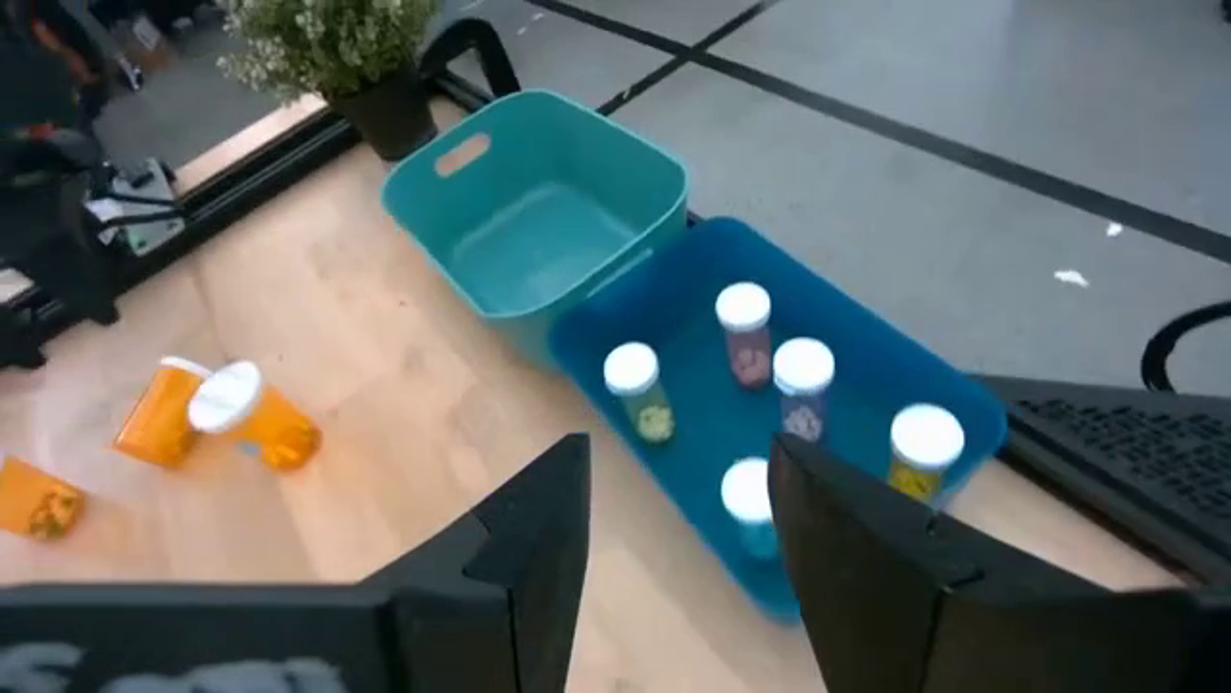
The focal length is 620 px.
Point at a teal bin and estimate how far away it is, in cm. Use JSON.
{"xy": [535, 201], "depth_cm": 49.7}
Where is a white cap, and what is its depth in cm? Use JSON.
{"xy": [801, 357], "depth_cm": 27.7}
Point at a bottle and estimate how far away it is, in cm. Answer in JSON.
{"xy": [629, 366], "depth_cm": 30.1}
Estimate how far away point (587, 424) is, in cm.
36.5
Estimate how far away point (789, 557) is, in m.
0.095
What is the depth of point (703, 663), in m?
0.273
